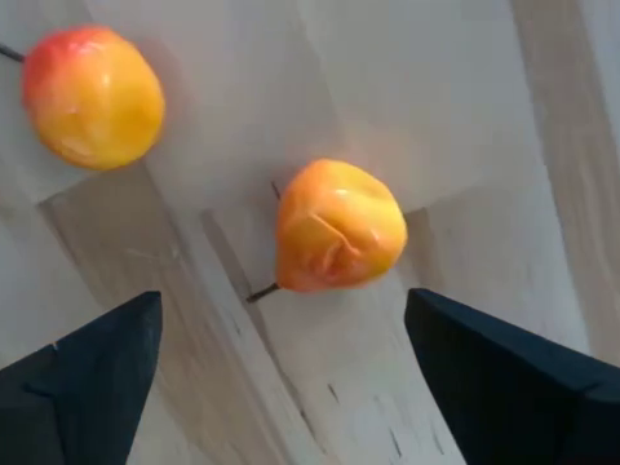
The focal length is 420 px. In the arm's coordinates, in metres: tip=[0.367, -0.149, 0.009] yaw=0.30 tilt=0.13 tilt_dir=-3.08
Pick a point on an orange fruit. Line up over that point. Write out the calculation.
Orange fruit: pixel (337, 226)
Going straight down, the gripper lands at: (292, 304)
Offset right in the picture ≈ 0.009 m
Offset up in the picture ≈ 0.025 m
Picture right, in the arm's axes = (cos(yaw), sin(yaw)) = (cos(0.30), sin(0.30)) = (0.955, 0.296)
Picture up, in the arm's axes = (-sin(yaw), cos(yaw)) = (-0.296, 0.955)
Move = offset right × picture right + offset up × picture up = 0.009 × (0.955, 0.296) + 0.025 × (-0.296, 0.955) = (0.001, 0.027) m
New position = tip + move = (0.367, -0.149) + (0.001, 0.027) = (0.368, -0.122) m
Distance to move = √(0.001² + 0.027²) = 0.027 m
Lined up before the move (within 0.02 m)? 0.027 ≥ 0.02, so no
